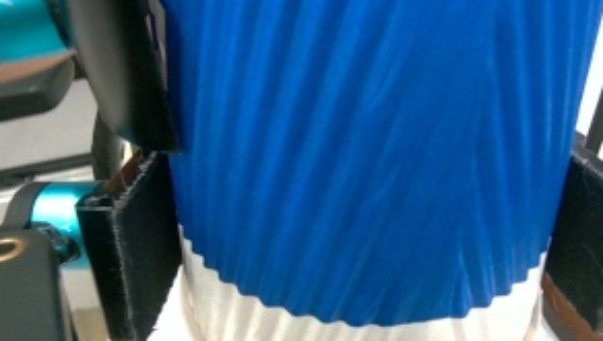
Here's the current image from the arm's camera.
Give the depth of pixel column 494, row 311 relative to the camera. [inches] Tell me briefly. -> Approximately 3.1in.
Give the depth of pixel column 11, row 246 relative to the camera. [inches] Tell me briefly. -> Approximately 2.8in.
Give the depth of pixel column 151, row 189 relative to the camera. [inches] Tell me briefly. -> Approximately 3.4in.
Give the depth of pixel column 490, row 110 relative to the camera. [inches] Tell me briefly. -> Approximately 2.4in.
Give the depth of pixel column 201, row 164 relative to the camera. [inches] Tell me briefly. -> Approximately 2.9in.
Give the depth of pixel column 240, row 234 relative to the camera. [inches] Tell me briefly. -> Approximately 2.9in.
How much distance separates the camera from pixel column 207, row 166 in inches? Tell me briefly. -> Around 2.9in.
